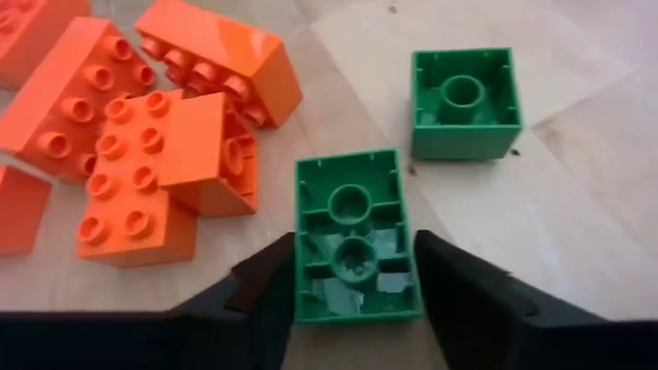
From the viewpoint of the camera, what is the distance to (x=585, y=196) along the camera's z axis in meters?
0.108

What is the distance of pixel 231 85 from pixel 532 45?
0.392ft

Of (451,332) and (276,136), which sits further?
(276,136)

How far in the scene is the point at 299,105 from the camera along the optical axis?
0.140 meters

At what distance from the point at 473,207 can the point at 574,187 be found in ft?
0.110

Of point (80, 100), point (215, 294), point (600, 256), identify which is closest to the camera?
point (215, 294)

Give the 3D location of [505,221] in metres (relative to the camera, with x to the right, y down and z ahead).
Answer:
(0.057, 0.011, 0.108)

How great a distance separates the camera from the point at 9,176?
0.126m

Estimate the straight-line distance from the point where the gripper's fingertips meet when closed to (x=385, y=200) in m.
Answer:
0.016

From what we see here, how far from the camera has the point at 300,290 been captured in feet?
0.307

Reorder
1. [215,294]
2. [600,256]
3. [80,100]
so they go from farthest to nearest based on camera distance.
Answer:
[80,100] > [600,256] > [215,294]

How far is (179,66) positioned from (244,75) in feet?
0.105

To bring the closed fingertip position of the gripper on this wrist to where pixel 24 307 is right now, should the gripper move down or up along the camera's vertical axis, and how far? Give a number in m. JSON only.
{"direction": "down", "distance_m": 0.026}

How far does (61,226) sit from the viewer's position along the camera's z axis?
134mm

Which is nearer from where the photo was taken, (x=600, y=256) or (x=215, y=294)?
(x=215, y=294)

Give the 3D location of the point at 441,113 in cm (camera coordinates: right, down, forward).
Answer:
(3.7, -2.5, 11.1)

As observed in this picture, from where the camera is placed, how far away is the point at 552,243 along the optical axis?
10.4cm

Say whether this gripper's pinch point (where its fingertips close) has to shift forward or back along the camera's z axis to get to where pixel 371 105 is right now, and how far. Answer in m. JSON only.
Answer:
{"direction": "forward", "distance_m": 0.025}

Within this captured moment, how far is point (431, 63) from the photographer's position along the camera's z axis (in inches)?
4.43

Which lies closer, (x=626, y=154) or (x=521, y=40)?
(x=626, y=154)

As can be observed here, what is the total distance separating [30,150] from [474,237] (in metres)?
0.154

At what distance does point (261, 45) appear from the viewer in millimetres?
115

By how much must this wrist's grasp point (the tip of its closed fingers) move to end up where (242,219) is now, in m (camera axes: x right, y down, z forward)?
(-0.043, -0.007, 0.014)

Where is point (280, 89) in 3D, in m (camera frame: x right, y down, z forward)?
(-0.019, -0.037, 0.126)

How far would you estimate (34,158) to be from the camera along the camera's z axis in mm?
116

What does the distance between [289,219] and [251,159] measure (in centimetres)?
2.7
